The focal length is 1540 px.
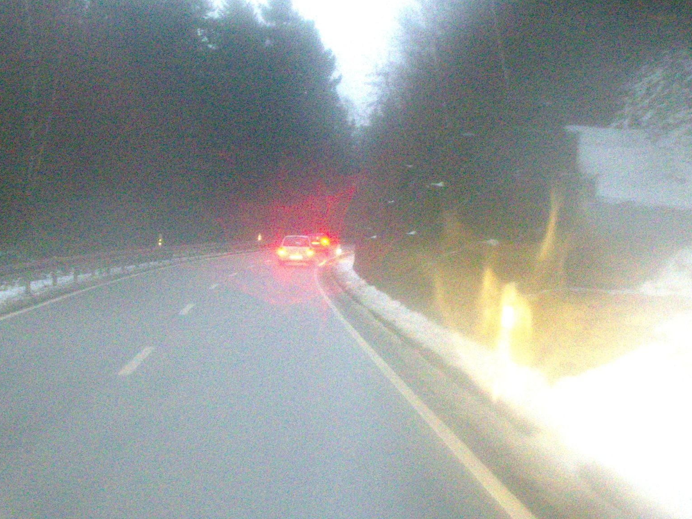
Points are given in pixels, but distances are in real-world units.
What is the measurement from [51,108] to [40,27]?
9.53 ft

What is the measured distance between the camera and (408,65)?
56.0 meters

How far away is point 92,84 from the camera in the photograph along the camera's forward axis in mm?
58221

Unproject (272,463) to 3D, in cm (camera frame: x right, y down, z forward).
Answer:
(-50, 137, 1043)

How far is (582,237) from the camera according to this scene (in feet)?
52.4

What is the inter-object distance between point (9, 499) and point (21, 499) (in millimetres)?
150

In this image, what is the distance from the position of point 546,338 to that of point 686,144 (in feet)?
40.6

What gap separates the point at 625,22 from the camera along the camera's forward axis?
37378 millimetres

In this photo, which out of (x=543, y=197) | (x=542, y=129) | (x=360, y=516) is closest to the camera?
(x=360, y=516)

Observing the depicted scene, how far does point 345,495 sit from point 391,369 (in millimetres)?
8749

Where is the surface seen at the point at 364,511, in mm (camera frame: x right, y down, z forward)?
(107, 1421, 8772)

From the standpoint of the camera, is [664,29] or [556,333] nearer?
[556,333]

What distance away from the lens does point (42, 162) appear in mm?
51121

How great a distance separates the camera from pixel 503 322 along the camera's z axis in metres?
14.8

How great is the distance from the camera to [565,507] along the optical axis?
29.4ft

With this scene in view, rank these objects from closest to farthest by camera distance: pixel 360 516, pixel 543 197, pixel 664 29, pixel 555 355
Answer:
pixel 360 516 → pixel 555 355 → pixel 543 197 → pixel 664 29

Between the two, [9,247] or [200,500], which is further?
[9,247]

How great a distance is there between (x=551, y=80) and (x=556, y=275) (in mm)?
24490

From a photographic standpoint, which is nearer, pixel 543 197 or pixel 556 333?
pixel 556 333

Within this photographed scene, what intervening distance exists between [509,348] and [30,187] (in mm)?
38315

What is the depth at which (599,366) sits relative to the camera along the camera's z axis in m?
13.9

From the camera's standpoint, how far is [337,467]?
1007cm

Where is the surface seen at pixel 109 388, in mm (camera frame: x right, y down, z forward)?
(-2300, 1245, 14906)
